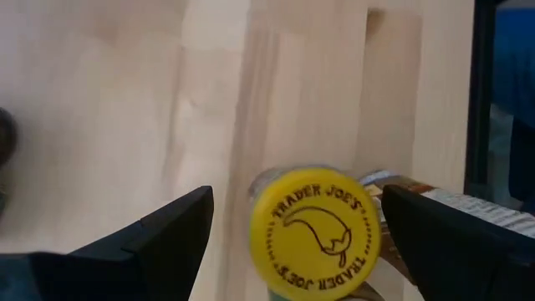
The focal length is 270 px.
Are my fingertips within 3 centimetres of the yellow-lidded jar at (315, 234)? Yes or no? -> yes
